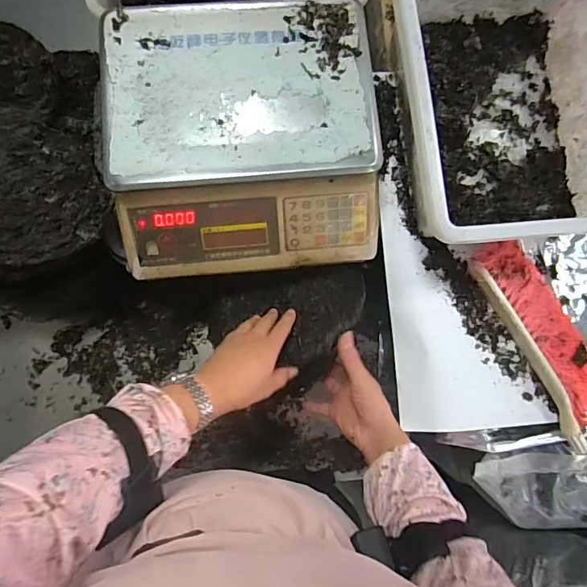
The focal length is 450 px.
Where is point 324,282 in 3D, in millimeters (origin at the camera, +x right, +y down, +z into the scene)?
(43, -17, 631)

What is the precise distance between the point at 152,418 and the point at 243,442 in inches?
15.95

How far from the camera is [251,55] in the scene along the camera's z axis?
532mm

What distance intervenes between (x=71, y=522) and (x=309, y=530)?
0.218 metres

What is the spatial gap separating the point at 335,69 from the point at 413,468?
1.544ft

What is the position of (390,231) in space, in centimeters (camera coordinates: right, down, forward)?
(13.5, -8.8, 62.3)

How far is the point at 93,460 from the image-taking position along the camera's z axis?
344 millimetres

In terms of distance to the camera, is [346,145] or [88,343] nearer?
[346,145]

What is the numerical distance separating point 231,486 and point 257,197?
1.068ft

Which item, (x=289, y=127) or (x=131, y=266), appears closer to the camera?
(x=289, y=127)

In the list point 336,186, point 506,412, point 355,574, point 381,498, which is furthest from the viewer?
point 506,412

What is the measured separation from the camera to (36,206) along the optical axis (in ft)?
1.826

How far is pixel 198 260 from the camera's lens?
0.593 metres

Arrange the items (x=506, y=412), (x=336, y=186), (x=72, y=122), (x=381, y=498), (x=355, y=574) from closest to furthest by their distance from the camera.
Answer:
(x=355, y=574), (x=381, y=498), (x=336, y=186), (x=506, y=412), (x=72, y=122)

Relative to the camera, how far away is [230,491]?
18.46 inches

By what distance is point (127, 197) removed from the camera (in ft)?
1.764

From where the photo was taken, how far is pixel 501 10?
2.043 ft

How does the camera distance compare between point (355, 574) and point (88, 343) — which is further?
point (88, 343)

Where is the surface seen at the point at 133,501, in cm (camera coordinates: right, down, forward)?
(-14.7, 18.9, 42.8)

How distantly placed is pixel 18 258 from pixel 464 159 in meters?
0.596

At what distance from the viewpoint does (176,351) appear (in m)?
0.775

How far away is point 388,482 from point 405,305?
228 mm

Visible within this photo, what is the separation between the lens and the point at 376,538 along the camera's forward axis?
46.9cm
